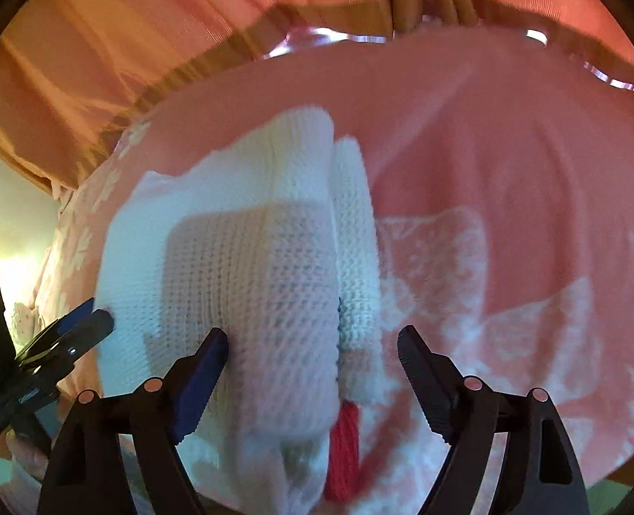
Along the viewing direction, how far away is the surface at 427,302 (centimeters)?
13.3 cm
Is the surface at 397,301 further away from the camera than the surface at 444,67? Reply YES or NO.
NO
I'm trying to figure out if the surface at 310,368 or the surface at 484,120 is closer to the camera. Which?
The surface at 310,368
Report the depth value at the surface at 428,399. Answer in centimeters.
7.3 cm
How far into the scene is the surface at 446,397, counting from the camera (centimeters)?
6.3 cm
